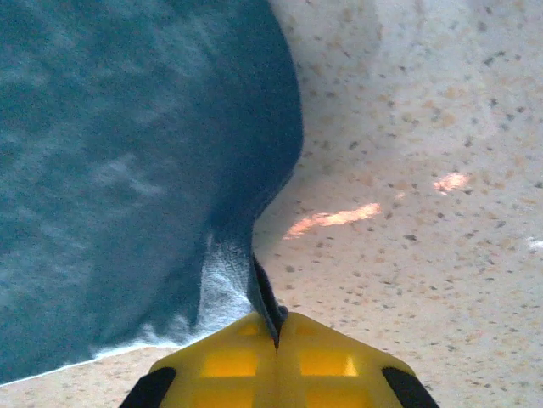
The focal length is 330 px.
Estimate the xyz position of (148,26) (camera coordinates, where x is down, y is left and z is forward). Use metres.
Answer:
(-0.056, 0.038, 0.102)

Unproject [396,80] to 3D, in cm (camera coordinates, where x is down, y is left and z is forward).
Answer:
(-3.9, -3.8, 10.1)

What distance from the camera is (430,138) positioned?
0.353 ft

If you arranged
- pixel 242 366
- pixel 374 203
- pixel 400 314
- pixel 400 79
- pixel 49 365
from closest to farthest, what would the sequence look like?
pixel 242 366
pixel 400 79
pixel 374 203
pixel 400 314
pixel 49 365

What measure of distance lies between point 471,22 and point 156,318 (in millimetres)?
172

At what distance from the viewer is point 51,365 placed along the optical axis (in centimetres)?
20.0

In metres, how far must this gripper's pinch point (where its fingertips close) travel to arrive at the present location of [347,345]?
0.03

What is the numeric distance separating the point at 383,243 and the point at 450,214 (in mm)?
26

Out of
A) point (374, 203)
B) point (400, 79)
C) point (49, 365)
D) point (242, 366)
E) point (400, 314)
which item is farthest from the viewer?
point (49, 365)

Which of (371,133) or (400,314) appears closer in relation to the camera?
(371,133)

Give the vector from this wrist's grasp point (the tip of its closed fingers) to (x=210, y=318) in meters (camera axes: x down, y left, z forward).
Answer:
(0.017, 0.031, 0.063)

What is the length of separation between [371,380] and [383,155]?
7.5 centimetres

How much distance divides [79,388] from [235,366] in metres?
0.20

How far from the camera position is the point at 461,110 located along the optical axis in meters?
0.10

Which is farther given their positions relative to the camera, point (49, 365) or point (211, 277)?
point (49, 365)

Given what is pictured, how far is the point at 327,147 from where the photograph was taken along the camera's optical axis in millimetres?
114

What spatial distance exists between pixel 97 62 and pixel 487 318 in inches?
7.11

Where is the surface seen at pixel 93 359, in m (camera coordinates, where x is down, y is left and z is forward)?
(0.088, 0.104, 0.191)

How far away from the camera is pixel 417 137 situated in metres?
0.11

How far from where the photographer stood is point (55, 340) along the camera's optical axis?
0.19 metres

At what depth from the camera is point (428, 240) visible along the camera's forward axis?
126mm

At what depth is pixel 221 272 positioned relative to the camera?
14.0cm

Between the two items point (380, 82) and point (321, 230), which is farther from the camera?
point (321, 230)

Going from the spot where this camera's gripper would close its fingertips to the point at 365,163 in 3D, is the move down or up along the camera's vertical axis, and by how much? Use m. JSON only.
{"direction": "up", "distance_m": 0.050}

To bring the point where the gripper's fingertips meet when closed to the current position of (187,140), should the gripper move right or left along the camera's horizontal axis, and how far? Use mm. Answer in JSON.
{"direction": "left", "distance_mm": 32}

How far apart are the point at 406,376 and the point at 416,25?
0.09m

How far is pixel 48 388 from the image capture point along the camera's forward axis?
0.22 m
